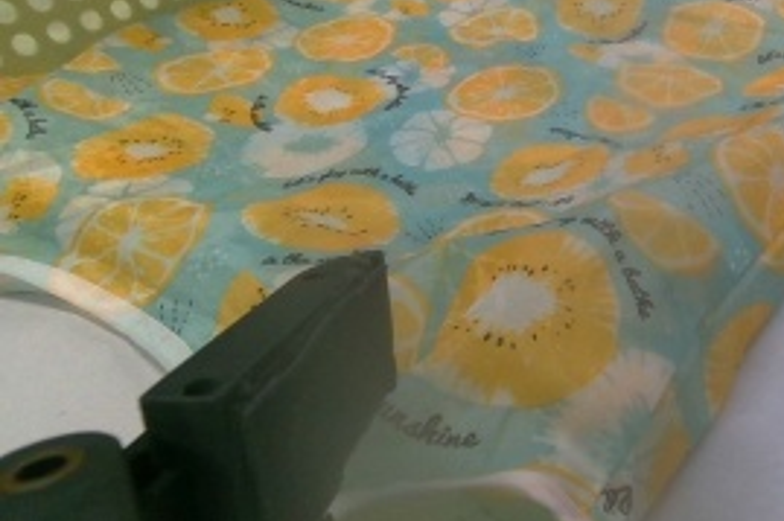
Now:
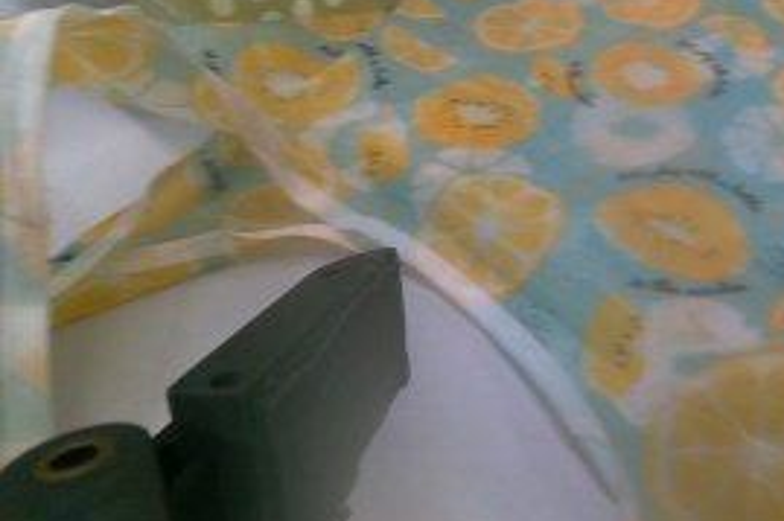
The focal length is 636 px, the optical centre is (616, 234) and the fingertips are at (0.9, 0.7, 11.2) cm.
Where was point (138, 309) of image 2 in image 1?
out of view
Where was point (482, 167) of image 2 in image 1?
[137, 192]
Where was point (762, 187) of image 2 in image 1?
[421, 175]
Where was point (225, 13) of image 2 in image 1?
out of view
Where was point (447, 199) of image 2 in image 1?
[93, 224]
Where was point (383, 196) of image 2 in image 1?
[25, 235]
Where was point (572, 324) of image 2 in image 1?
[206, 309]
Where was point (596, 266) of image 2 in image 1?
[233, 254]
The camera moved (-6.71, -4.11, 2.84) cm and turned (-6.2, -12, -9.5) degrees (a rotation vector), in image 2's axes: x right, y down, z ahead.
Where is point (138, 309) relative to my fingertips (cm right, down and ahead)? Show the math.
In image 1: out of view, so can't triangulate
Depth by eye: about 19.7 cm
Right of the camera: about -15.0 cm
Down from the camera: about 2.4 cm
Offset = (right, down, depth) - fingertips = (-15.0, 2.4, 19.7) - (0.9, 0.7, 11.2) = (-15.9, 1.7, 8.5) cm
Between the fingers? no
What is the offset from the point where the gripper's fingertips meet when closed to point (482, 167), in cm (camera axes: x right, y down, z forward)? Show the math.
In image 1: (137, 192)
Lens distortion: small
Without the rotation = (137, 192) rotated by (6.2, 12, 9.5) degrees = (330, 71)
Shift in x = 330 - 482 = -152 px
Pixels from centre = 330 - 616 = -286 px
Depth = (focal length * move right - pixels from centre * move ahead) / shift = (636 * (-6.71) - (-286) * 2.84) / (-152) = (-4267.56 - (-812.24)) / (-152) = -3455.32 / (-152) = 22.7 cm
Right of the camera = (x - centre x) * depth / focal length = (482 - 616) * 22.7 / 636 = -4.8 cm
Down from the camera = (y - centre y) * depth / focal length = (167 - 234) * 22.7 / 636 = -2.4 cm
Offset = (right, down, depth) - fingertips = (-4.8, -2.4, 22.7) - (0.9, 0.7, 11.2) = (-5.7, -3.1, 11.5) cm
Between the fingers? no
